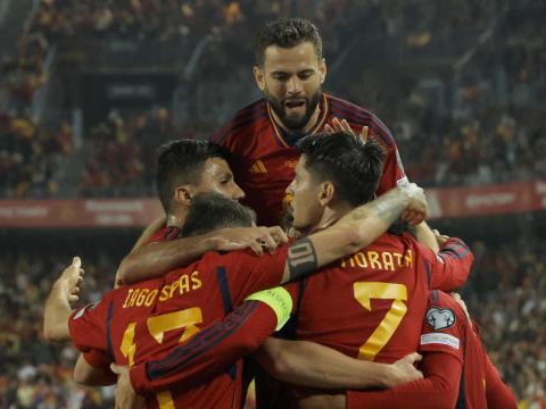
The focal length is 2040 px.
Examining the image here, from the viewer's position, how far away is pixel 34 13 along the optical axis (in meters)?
56.1

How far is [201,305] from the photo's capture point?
333 inches

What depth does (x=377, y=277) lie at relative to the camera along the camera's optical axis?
8955 mm

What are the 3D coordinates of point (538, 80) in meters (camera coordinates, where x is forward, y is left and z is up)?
(50.75, -6.62, 3.11)

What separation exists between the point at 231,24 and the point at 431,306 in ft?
157

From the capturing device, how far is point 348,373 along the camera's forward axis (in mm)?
8715

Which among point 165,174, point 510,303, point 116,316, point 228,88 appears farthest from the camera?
point 228,88

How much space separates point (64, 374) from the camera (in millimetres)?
37627

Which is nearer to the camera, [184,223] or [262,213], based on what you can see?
[184,223]

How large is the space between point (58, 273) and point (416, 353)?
39.3 m

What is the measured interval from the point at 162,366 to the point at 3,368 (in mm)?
32360

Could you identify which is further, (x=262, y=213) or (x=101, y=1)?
(x=101, y=1)

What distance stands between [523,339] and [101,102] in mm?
20425

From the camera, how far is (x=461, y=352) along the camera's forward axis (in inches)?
378

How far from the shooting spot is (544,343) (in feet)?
118

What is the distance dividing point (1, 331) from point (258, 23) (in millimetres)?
17613

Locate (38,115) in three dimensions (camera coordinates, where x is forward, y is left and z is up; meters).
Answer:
(52.16, 6.00, 2.28)

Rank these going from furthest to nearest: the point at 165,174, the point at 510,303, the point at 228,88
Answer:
1. the point at 228,88
2. the point at 510,303
3. the point at 165,174

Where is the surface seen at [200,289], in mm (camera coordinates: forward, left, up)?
(8521, 302, -354)

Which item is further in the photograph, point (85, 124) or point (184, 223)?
point (85, 124)

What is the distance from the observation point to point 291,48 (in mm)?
10758

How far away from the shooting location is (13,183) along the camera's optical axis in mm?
49667

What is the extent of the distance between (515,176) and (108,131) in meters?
11.2
